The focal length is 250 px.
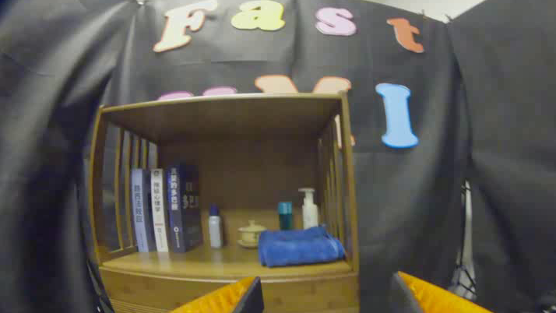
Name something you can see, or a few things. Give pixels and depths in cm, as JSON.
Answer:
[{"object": "countertop", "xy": [191, 262], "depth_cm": 51.1}, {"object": "folded blue towel", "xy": [300, 247], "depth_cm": 48.7}, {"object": "wooden cabinet", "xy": [230, 241], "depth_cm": 76.2}, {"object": "closed drawer", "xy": [301, 294], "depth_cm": 40.3}]

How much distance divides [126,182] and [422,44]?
143.6cm

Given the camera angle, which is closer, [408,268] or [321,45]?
[408,268]

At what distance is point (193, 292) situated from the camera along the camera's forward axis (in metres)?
0.396

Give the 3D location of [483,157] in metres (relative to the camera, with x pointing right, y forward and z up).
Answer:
(0.897, 0.866, 0.024)

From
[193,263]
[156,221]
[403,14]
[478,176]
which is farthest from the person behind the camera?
[403,14]

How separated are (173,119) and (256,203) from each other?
1.312 ft

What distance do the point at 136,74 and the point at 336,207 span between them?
3.269 feet

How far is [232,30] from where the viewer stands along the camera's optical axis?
3.232 ft

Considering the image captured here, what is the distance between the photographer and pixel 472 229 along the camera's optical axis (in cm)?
91.1

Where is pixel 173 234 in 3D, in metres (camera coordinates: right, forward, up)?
(-0.292, 0.619, -0.225)

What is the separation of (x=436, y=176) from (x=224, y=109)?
2.848ft

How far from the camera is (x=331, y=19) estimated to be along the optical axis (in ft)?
3.408

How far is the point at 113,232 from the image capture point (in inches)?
29.24

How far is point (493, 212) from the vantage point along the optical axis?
81.3 centimetres

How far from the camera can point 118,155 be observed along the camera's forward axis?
0.567m

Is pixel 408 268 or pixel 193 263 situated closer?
pixel 193 263

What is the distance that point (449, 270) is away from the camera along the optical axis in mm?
926
